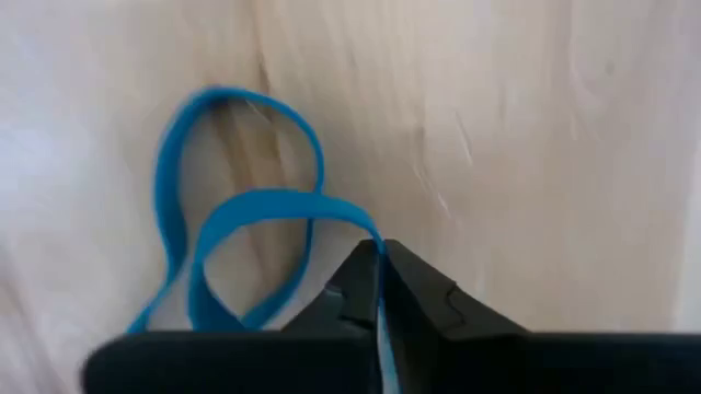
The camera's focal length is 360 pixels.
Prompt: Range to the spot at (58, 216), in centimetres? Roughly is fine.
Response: 12 cm

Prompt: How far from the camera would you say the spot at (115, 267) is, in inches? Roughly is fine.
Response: 5 in

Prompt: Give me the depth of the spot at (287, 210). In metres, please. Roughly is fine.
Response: 0.11 m

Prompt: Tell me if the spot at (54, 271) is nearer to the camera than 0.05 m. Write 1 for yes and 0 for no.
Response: 0

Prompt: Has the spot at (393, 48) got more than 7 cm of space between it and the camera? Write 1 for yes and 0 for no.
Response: 1

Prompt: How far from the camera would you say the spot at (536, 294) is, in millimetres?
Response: 132 mm

